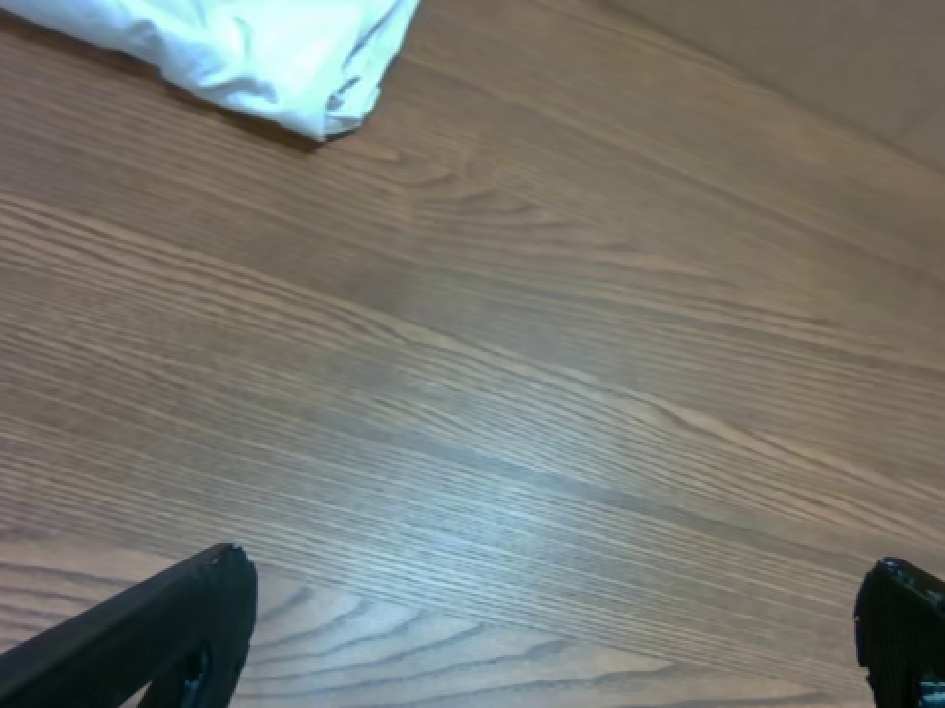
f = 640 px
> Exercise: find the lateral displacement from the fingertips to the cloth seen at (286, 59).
16.6 centimetres left
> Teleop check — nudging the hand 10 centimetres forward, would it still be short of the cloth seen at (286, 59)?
yes
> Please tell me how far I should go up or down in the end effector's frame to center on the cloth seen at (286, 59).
6.4 centimetres up
